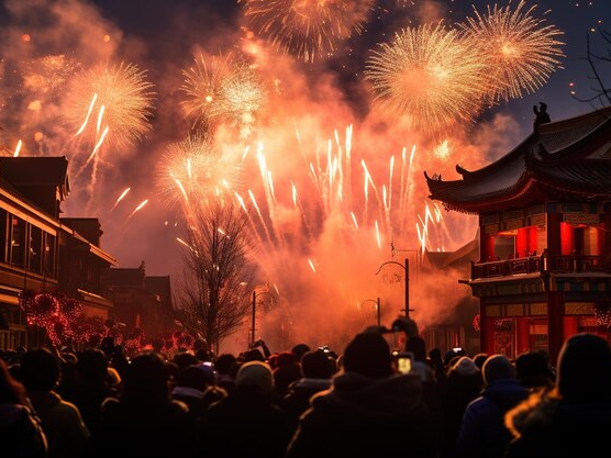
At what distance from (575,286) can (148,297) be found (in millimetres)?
53871

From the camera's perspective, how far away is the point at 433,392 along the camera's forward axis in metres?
8.52

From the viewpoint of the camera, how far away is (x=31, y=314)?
3174 centimetres

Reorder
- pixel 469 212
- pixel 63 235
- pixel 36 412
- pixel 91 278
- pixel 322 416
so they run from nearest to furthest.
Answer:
pixel 322 416 < pixel 36 412 < pixel 469 212 < pixel 63 235 < pixel 91 278

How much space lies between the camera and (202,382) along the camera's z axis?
817 cm

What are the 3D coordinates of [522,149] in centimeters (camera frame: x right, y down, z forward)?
(943, -344, 3714)

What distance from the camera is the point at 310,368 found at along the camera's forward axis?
25.7 feet

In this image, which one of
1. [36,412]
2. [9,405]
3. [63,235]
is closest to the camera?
[9,405]

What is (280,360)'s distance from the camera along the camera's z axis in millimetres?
10434

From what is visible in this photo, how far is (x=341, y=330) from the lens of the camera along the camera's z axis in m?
71.1

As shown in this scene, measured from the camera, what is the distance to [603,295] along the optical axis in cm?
3080

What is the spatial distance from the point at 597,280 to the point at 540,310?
2.56 metres

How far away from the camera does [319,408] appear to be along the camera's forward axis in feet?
15.7

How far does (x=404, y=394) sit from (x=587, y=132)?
1237 inches

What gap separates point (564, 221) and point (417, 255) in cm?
3082

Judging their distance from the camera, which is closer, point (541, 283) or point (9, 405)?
point (9, 405)

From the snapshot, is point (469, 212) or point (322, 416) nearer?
point (322, 416)

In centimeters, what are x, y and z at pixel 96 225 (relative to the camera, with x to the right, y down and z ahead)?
(-1415, -22, 5814)

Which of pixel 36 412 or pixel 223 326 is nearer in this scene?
pixel 36 412

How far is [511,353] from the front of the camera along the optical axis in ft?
118

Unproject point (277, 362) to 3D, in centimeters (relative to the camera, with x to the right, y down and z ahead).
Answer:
(-34, 164, 1049)

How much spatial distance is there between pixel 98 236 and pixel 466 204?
31.0 m

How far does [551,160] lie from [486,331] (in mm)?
8273
